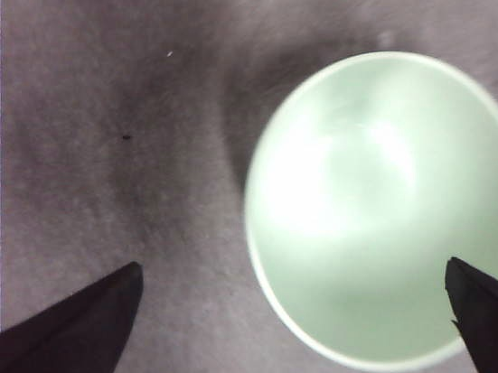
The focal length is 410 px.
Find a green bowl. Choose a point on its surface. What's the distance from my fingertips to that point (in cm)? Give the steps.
Where the fingertips would meet: at (299, 271), depth ≈ 12.3 cm
Green bowl: at (389, 172), depth ≈ 23.8 cm
Ahead = object depth - fingertip depth = 23.8 - 12.3 = 11.5 cm
Right of the fingertips ≈ 5.3 cm
Down from the fingertips ≈ -3.0 cm
Total distance = √(ahead² + right² + down²) = √(11.5² + 5.3² + (-3.0)²) = 13.0 cm
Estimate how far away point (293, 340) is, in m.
0.227
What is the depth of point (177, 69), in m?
0.208
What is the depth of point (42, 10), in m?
0.193
